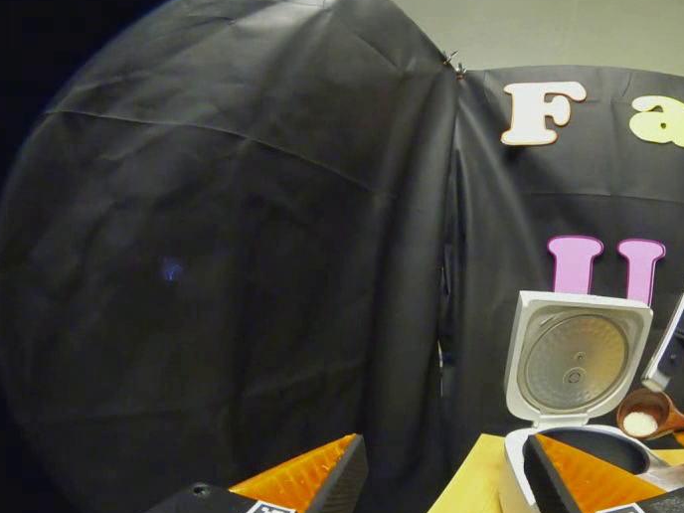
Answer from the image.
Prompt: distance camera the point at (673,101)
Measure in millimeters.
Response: Around 445 millimeters

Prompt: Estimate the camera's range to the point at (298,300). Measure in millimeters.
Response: Around 477 millimeters

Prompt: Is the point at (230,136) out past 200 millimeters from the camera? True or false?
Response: True

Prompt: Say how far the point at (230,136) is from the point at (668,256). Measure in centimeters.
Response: Around 93.4 centimeters

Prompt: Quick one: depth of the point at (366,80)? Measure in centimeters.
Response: Around 57.1 centimeters

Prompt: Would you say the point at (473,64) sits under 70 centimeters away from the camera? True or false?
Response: False

